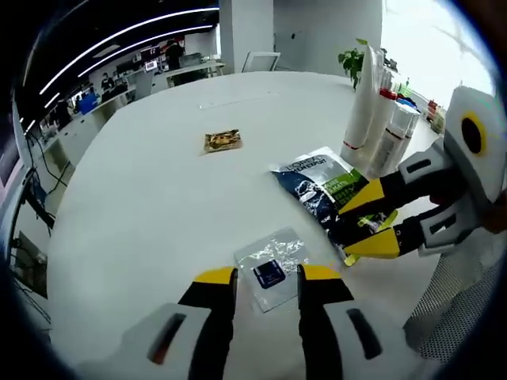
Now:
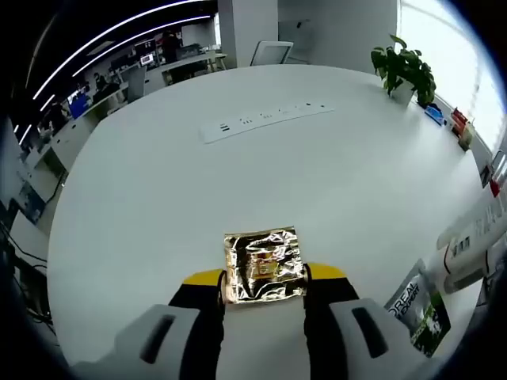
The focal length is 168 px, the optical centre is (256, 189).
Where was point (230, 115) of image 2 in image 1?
[218, 98]
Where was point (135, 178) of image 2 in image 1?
[157, 125]
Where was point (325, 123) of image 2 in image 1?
[277, 100]
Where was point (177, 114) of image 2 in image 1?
[184, 100]
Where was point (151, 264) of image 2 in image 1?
[163, 149]
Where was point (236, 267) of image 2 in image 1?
[206, 139]
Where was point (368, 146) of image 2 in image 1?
[303, 108]
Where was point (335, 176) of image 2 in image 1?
[270, 117]
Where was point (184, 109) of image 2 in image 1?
[189, 97]
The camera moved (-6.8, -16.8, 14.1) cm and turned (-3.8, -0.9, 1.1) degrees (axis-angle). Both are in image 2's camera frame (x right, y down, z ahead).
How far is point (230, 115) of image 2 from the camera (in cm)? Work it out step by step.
In image 1: (218, 98)
Lens distortion: too large to triangulate
Depth by eye ~ 30.5 cm
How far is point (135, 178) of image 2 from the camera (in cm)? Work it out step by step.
In image 1: (157, 125)
Lens distortion: too large to triangulate
Depth by eye ~ 20.9 cm
